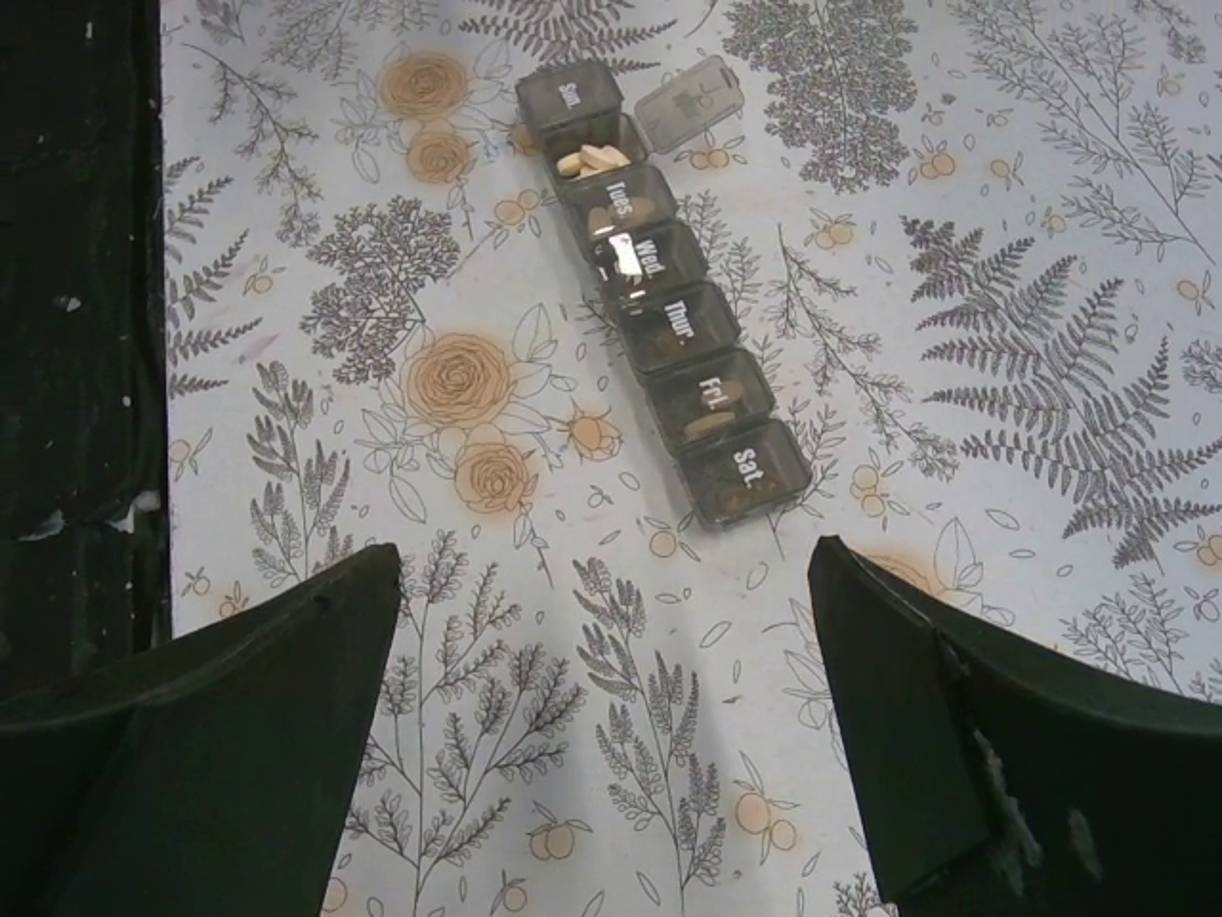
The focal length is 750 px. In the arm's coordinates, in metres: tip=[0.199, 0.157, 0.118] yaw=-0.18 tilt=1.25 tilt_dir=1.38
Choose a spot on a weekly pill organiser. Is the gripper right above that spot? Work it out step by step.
Weekly pill organiser: pixel (739, 459)
Where the gripper would land: (602, 642)
Error right in the image ~ 0.045 m
Error up in the image ~ 0.056 m
Image right, in the arm's axes = (cos(yaw), sin(yaw)) = (cos(-0.18), sin(-0.18)) = (0.984, -0.179)
Image up, in the arm's axes = (-sin(yaw), cos(yaw)) = (0.179, 0.984)
Move = error right * image right + error up * image up = 0.045 * (0.984, -0.179) + 0.056 * (0.179, 0.984) = (0.054, 0.047) m
Target = tip + move = (0.199, 0.157) + (0.054, 0.047) = (0.253, 0.204) m
Length of the move = sqrt(0.054**2 + 0.047**2) = 0.072 m
Lined up (within 0.02 m)? 0.072 >= 0.02, so no
